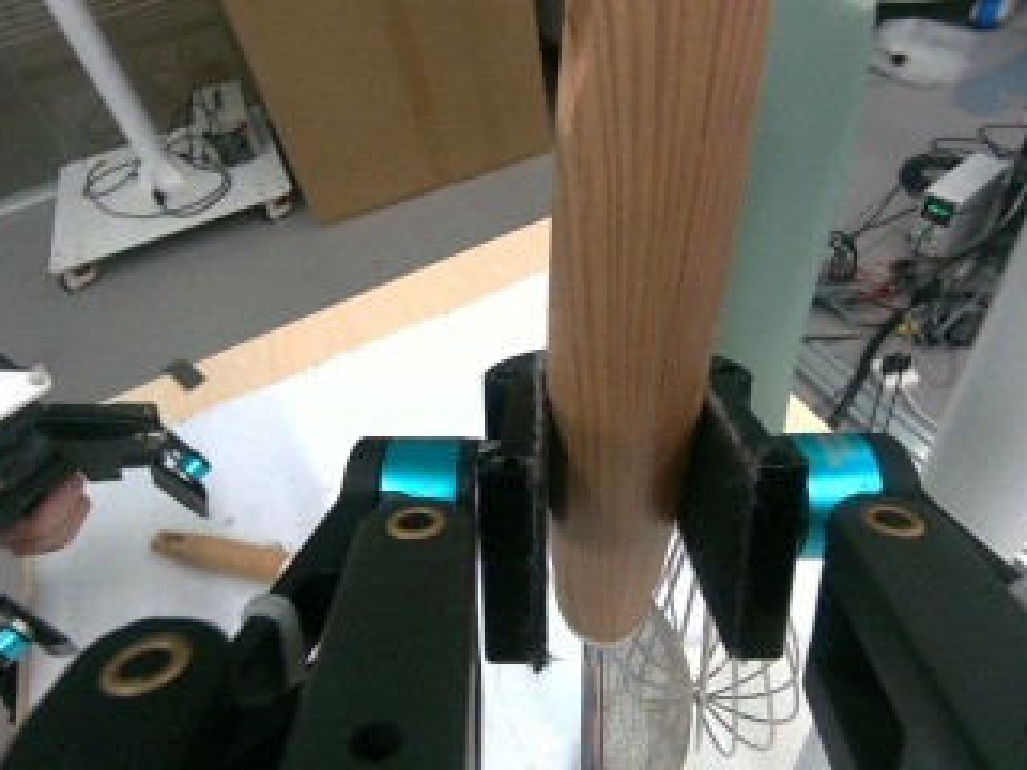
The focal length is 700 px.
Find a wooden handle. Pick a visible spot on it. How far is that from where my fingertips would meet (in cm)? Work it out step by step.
Where the fingertips would meet: at (594, 424), depth ≈ 11.2 cm
Wooden handle: at (659, 72), depth ≈ 6.4 cm
Forward = object depth - fingertip depth = 6.4 - 11.2 = -4.8 cm
Right of the fingertips ≈ 0.2 cm
Down from the fingertips ≈ -3.5 cm
Total distance = √(forward² + right² + down²) = √((-4.8)² + 0.2² + (-3.5)²) = 5.9 cm
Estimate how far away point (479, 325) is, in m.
0.639
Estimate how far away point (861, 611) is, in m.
0.063
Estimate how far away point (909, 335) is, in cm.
141.3
